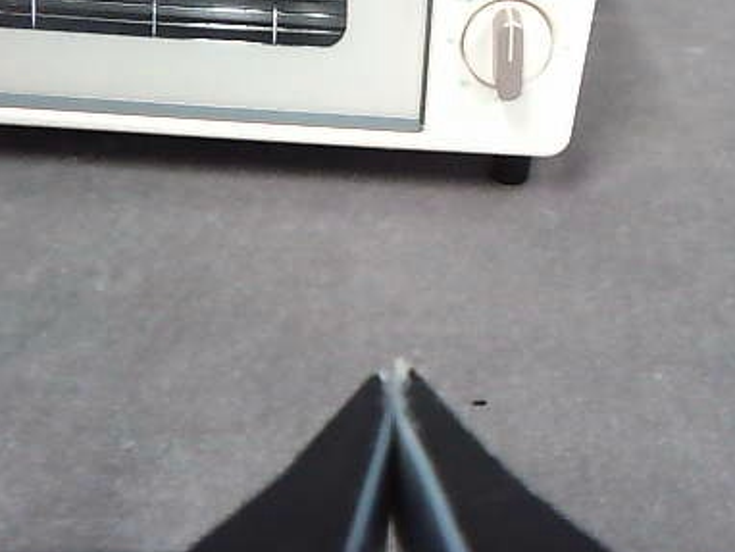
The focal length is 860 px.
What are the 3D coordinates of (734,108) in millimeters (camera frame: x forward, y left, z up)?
(488, -211, 96)

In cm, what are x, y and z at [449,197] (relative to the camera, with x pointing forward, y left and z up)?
(39.7, -3.8, 3.6)

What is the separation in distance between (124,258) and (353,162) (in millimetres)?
123

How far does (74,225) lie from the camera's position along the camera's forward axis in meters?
0.364

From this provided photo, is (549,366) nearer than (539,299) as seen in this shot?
Yes

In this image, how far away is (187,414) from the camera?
0.284m

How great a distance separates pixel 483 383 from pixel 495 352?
0.017m

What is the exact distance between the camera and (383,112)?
372mm

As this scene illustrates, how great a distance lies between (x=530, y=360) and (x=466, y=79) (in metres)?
0.122

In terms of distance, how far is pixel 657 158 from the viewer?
0.437 meters

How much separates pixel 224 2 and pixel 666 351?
0.717 ft

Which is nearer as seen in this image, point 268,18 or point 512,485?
point 512,485

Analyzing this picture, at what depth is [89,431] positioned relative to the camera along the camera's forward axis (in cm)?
27.6

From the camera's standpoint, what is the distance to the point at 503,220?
1.256ft

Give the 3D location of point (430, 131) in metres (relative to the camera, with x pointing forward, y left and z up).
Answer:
(0.373, -0.027, 0.063)

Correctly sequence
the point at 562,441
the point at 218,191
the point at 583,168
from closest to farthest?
the point at 562,441 < the point at 218,191 < the point at 583,168

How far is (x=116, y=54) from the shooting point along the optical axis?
360 millimetres

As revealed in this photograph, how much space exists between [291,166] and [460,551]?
1.116 ft

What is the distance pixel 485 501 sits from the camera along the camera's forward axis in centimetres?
9.2

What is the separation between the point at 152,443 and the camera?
273 millimetres

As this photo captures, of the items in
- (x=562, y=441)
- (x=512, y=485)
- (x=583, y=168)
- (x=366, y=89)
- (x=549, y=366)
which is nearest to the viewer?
(x=512, y=485)

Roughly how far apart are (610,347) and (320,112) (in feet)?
0.515

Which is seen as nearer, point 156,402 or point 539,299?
point 156,402
